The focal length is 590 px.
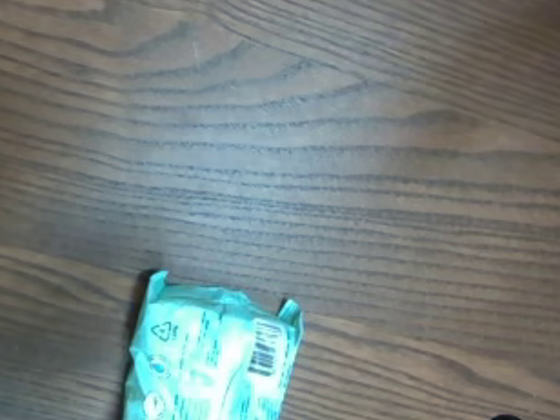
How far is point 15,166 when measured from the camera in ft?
0.840

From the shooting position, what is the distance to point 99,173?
26.8cm

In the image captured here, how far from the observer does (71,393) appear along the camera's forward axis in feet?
0.877

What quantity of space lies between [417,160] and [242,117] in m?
0.095

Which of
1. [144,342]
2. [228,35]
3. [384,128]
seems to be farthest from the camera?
[384,128]

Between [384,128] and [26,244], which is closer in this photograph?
[26,244]

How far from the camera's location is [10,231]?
0.840ft

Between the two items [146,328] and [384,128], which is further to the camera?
[384,128]

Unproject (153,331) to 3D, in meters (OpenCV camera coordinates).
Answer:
(-0.057, 0.055, 0.259)

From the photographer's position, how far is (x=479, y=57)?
32.6cm

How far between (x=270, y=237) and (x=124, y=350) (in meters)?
0.090

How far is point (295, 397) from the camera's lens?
0.302 m

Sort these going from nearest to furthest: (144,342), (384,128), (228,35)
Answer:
(144,342) < (228,35) < (384,128)

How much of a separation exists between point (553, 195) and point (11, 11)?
293 millimetres

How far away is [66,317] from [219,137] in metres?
0.112

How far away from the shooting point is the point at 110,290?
10.68 inches

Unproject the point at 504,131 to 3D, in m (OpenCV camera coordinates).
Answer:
(0.116, -0.041, 0.332)

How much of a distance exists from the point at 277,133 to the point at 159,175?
6.2 centimetres

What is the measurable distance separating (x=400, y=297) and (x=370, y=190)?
59mm

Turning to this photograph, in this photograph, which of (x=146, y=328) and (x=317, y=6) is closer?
(x=146, y=328)

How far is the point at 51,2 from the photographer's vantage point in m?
0.259

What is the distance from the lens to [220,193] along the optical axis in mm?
286

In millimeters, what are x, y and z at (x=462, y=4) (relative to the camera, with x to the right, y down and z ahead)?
(91, -105, 322)
